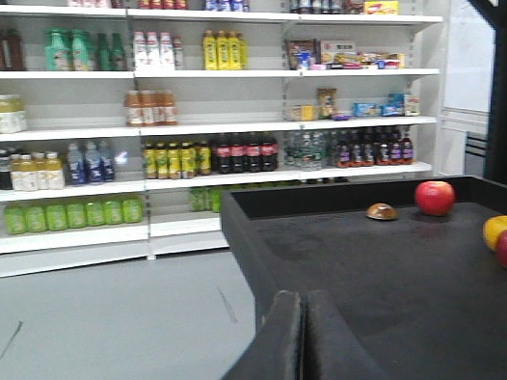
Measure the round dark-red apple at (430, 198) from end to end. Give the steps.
Actual size ≈ 9.8 cm
Opposite edges: (414, 198), (455, 198)
Apparent size = 455 - 414 = 41 px
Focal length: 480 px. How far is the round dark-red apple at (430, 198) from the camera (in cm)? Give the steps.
Depth = focal length × actual size / apparent size = 480 × 9.8 / 41 = 114.7 cm
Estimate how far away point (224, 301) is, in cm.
221.9
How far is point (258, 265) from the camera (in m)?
0.77
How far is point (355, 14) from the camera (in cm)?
289.2
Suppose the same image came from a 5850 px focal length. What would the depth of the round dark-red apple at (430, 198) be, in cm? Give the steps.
Depth = focal length × actual size / apparent size = 5850 × 9.8 / 41 = 1398.3 cm
